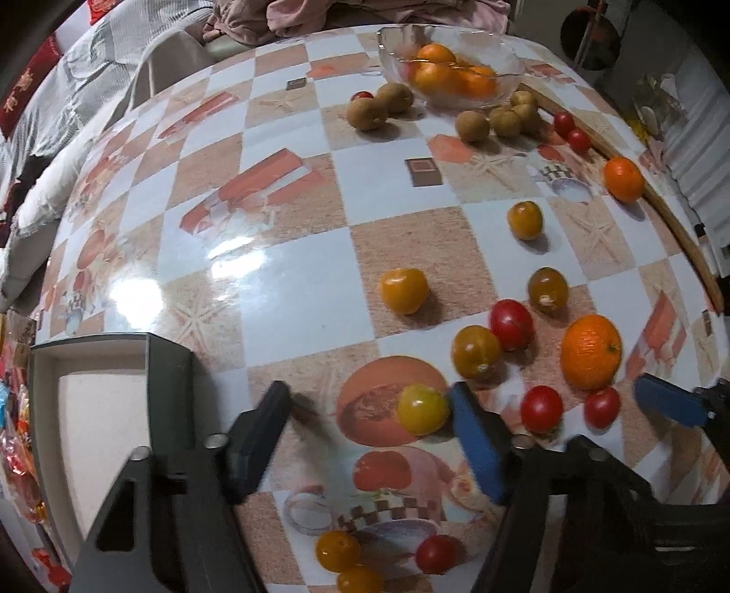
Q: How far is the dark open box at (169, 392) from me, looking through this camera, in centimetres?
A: around 10.7 cm
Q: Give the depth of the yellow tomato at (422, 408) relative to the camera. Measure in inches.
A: around 4.1 in
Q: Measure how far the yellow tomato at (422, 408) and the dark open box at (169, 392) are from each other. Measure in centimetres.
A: around 11.7 cm
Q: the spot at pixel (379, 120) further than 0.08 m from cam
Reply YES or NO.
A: YES
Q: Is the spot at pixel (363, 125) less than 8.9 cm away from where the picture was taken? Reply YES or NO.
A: NO
